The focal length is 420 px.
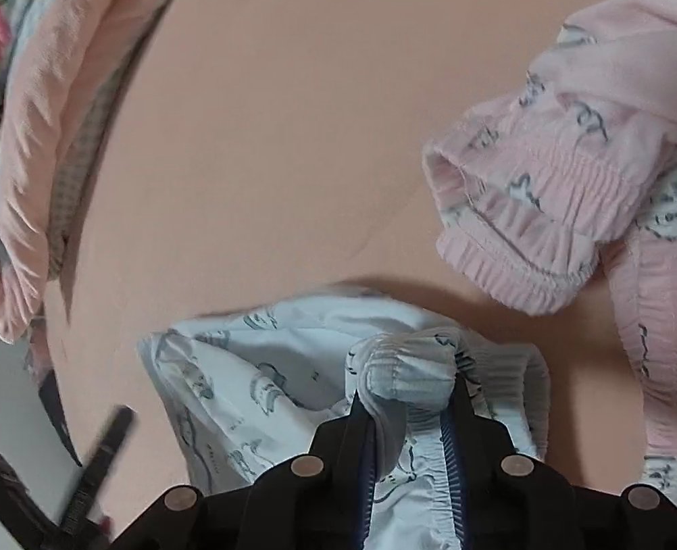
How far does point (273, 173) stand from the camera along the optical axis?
0.907 ft

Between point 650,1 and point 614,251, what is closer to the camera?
point 650,1

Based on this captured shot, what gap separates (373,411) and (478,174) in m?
0.090

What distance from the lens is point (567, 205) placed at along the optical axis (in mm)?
103

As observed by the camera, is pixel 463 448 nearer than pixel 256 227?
Yes

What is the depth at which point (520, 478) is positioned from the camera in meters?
0.065

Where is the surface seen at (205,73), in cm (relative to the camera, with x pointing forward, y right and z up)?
(35.8, -13.6, 19.1)

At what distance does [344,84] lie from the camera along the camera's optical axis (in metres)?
0.230

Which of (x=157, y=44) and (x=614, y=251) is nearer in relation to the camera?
(x=614, y=251)

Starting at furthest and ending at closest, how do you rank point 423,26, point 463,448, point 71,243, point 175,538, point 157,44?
1. point 71,243
2. point 157,44
3. point 423,26
4. point 463,448
5. point 175,538

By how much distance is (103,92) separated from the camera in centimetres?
56.1

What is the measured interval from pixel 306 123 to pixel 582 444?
235 mm

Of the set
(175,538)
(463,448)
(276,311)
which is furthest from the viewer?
(276,311)

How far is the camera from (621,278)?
4.51 inches

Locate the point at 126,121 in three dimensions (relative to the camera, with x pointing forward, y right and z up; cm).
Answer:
(54.0, -32.7, 22.4)

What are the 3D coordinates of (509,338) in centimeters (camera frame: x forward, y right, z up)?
(16.7, 7.2, -2.7)

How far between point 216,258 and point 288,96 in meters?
0.142

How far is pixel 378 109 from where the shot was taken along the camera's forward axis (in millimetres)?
213

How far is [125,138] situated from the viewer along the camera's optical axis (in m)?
0.536

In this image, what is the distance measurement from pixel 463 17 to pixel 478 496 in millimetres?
205

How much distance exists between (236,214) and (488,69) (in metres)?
0.210

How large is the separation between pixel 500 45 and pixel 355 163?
100mm

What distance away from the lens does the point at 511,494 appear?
0.209 ft
